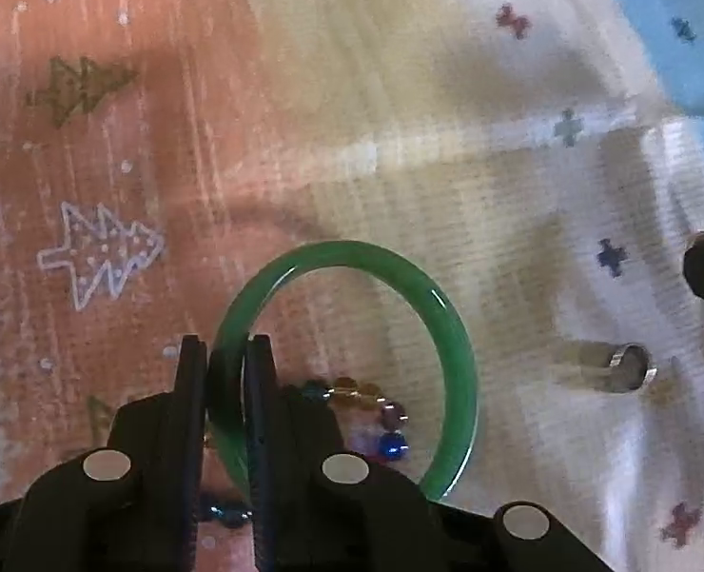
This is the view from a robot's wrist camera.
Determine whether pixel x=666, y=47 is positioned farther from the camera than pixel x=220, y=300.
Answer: yes
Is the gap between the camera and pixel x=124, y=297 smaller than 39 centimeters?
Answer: yes
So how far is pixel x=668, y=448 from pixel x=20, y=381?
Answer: 23.8 centimeters or so.
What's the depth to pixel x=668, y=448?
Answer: Pixel x=668, y=448 sits about 20.6 centimeters away.
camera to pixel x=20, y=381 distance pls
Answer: I'd estimate 15.8 centimeters.
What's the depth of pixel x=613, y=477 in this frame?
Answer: I'd say 19.9 centimeters.
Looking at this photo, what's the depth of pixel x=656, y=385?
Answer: Pixel x=656, y=385 sits about 21.2 centimeters away.
